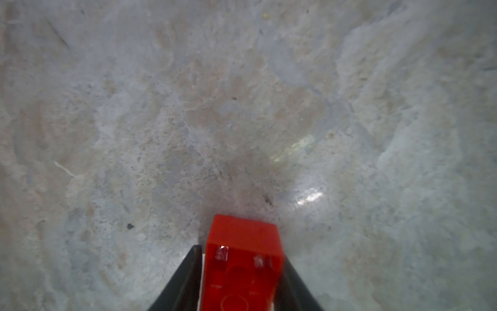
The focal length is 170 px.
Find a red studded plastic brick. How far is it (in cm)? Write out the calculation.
Location: (244, 249)
Opposite edges: (205, 262), (281, 269)
Span in the image = √((281 - 205)² + (269 - 262)²) = 76 px
Real span ≈ 3.2 cm
Distance from the camera = focal length · real span / span in the image = 170 · 3.2 / 76 = 7.2 cm
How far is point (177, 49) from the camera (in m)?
0.075
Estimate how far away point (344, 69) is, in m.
0.073
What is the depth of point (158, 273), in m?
0.106
